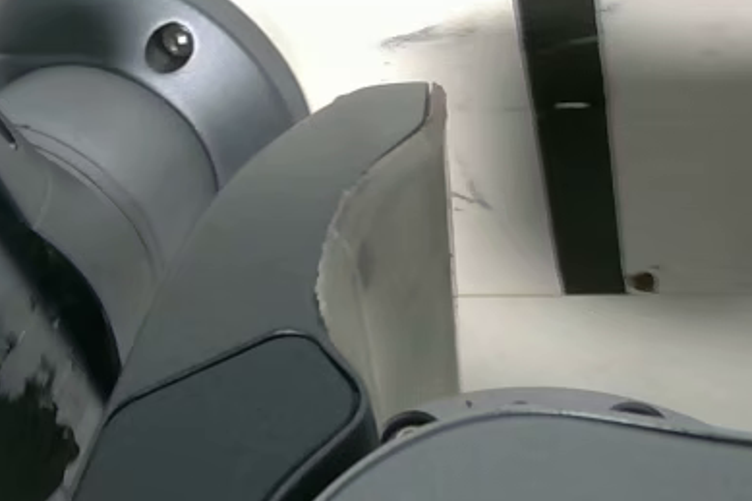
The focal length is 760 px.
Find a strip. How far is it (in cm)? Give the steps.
Pixel: (559, 45)
Edges: (519, 37), (598, 29)
Size in pixels = sqrt((598 - 519)^2 + (37 - 29)^2) = 79 px
Physical size ≈ 2.0 cm
Distance = focal length * physical size / size in pixels = 760 * 2.0 / 79 = 19.2 cm
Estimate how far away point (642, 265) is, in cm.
22.7
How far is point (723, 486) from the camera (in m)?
0.054
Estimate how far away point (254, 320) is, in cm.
7.7
